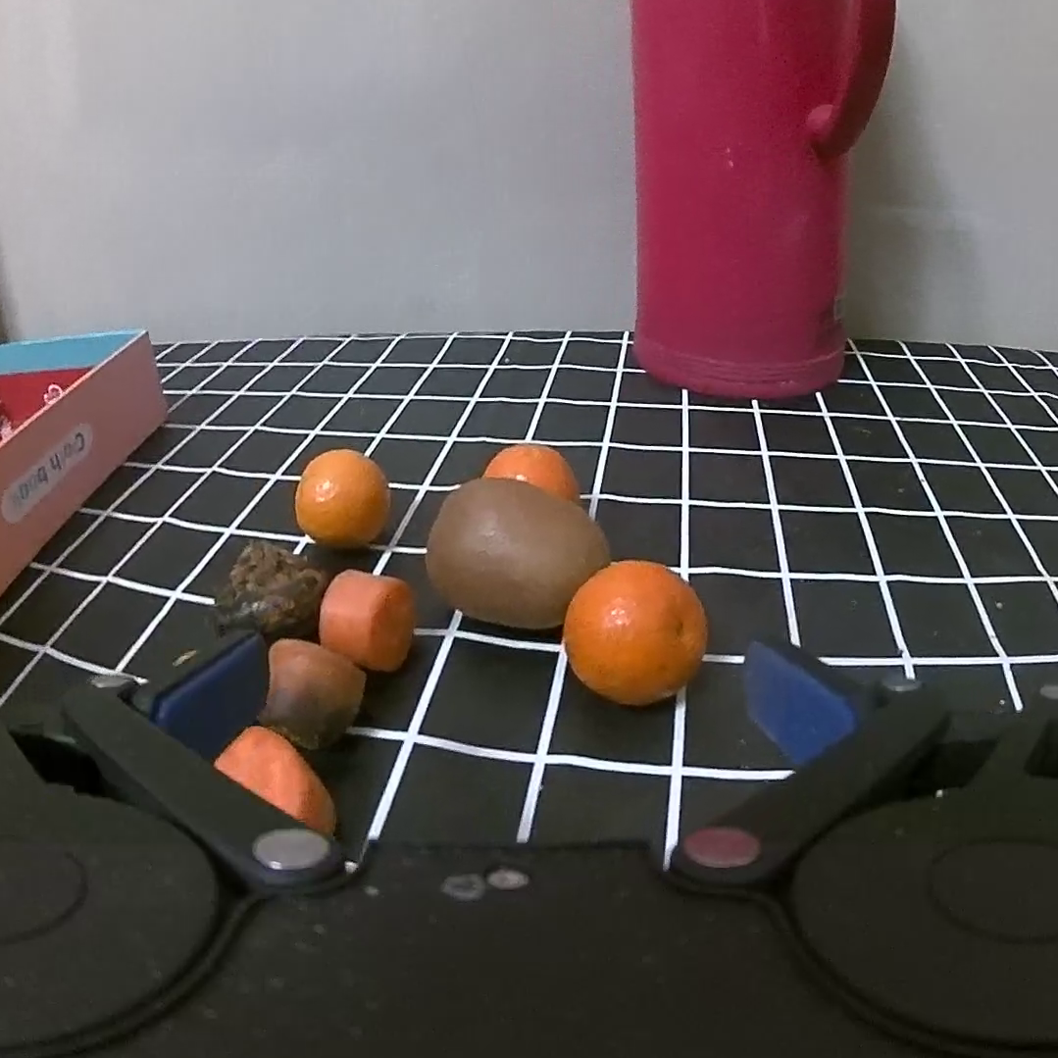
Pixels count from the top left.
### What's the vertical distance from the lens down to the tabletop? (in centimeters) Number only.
17.1

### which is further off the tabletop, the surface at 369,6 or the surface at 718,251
surface at 369,6

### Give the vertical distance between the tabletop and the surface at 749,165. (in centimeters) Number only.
12.7

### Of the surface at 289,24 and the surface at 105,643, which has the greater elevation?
surface at 289,24

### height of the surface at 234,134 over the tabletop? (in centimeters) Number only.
15.7

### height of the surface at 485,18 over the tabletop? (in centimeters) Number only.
21.8

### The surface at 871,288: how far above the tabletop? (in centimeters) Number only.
3.1

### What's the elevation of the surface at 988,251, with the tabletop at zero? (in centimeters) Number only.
6.7

